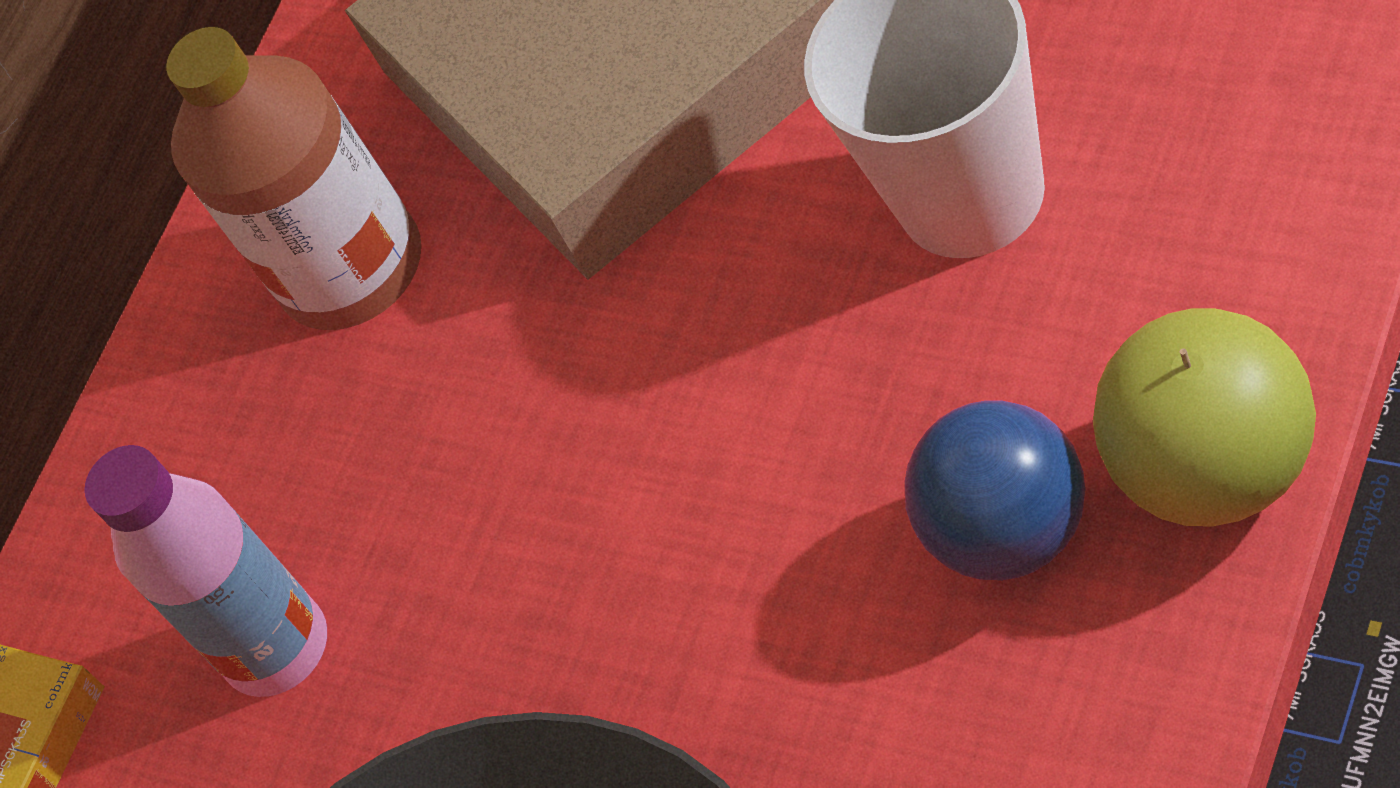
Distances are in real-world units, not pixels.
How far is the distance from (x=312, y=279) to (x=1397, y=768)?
89.2 cm

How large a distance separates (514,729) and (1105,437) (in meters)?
0.25

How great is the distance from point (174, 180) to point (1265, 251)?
777mm

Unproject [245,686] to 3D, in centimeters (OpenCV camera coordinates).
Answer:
(-18.4, 11.8, 122.6)

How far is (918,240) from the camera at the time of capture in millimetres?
1243

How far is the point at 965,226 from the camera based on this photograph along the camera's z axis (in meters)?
1.22

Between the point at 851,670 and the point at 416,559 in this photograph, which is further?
the point at 416,559

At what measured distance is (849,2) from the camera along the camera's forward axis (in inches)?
47.16

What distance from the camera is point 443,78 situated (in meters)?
1.31

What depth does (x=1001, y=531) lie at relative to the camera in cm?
111.1

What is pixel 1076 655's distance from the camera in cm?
113.5

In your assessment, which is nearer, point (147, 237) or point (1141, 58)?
point (1141, 58)

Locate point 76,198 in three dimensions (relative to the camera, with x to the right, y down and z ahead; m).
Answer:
(-0.347, -0.109, 1.686)

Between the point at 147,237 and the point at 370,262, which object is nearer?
the point at 370,262

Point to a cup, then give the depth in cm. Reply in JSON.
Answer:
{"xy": [927, 88], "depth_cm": 124.5}

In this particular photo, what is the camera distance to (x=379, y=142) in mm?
1367

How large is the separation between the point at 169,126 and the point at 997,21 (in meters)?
0.70

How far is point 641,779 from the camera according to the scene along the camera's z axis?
44.48 inches
